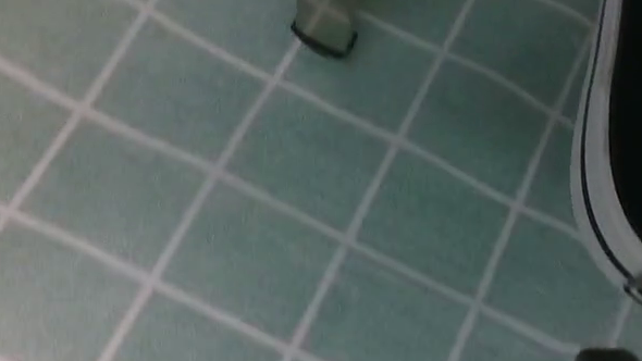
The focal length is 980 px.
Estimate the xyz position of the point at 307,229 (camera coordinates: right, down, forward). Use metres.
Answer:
(-0.004, 0.017, 0.337)

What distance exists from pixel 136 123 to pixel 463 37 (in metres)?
0.124

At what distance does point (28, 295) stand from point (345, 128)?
0.117 meters

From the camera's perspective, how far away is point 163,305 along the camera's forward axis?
1.058 feet

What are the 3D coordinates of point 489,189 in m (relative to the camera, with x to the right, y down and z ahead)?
(0.060, 0.003, 0.349)

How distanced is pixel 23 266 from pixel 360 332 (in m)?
0.107

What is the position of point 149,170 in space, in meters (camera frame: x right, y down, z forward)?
(-0.057, -0.003, 0.340)

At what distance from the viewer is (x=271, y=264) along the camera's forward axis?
1.085ft

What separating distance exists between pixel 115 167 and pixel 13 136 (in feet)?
0.111

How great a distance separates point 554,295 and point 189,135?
138mm

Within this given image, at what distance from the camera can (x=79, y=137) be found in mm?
342

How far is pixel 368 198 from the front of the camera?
34.3 centimetres

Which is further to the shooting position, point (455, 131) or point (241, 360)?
point (455, 131)

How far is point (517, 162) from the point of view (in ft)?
1.163

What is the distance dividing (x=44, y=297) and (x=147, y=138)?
0.203 ft

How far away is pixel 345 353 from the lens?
0.322m

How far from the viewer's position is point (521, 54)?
1.221 ft

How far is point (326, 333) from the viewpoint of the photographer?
324 millimetres

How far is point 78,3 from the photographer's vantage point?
1.184ft
